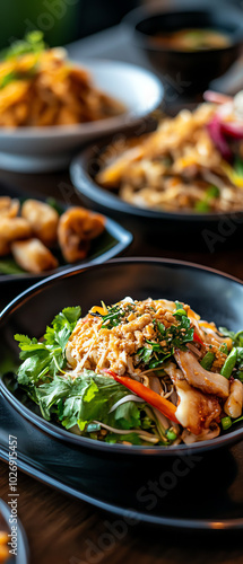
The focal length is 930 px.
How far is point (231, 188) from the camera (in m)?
0.82
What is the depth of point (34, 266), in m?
0.72
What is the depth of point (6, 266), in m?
0.74
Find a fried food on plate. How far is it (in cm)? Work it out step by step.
Position in the image: (78, 232)
Edge pixels: (66, 260), (88, 211)
Apparent size = sqrt((88 - 66)^2 + (260 - 211)^2) = 54 px
Actual size ≈ 4.3 cm
Depth = focal length * actual size / apparent size = 930 * 4.3 / 54 = 74.1 cm
